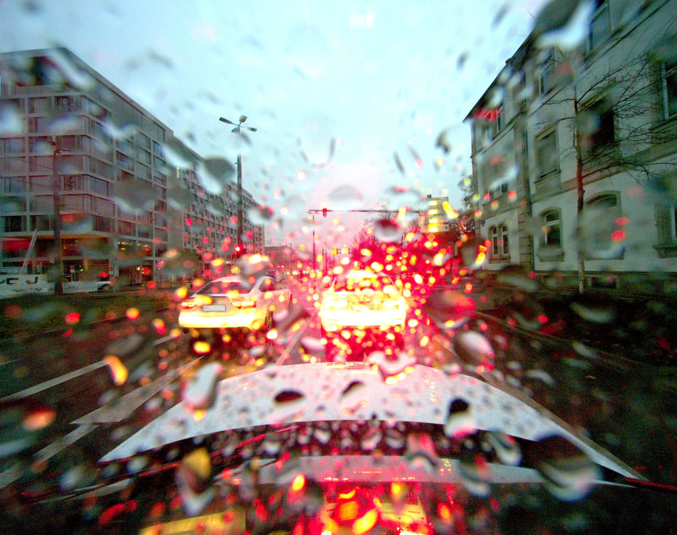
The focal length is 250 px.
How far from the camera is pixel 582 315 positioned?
5447 millimetres

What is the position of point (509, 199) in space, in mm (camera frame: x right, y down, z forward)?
(9575, -3772, 14567)

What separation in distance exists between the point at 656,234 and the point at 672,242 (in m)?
0.41

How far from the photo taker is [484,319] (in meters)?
7.40

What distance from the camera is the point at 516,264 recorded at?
46.7ft

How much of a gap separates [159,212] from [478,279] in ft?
207

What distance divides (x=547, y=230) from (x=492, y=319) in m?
8.65

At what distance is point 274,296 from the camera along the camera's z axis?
658 cm

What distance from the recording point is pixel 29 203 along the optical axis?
131 ft

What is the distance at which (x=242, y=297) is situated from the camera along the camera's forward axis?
5.31 m

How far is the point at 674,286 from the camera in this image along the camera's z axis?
7.59m

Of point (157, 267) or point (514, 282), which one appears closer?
point (514, 282)

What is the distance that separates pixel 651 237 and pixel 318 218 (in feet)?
208

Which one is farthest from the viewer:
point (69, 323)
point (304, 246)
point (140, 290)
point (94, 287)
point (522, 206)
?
point (304, 246)

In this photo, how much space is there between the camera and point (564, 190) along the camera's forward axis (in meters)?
11.1

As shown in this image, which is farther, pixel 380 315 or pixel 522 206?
pixel 522 206

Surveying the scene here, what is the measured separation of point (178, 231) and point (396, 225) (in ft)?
196

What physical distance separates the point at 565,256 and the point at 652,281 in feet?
10.8

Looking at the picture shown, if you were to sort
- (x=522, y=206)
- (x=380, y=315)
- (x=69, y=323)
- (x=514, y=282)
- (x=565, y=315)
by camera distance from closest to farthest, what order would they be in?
1. (x=380, y=315)
2. (x=565, y=315)
3. (x=69, y=323)
4. (x=522, y=206)
5. (x=514, y=282)

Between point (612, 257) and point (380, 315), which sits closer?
point (380, 315)

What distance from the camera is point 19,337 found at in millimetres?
5660

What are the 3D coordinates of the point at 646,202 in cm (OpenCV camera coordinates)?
(970, -201, 810)

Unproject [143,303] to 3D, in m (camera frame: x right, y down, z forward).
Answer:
(-9.64, 1.79, 12.21)
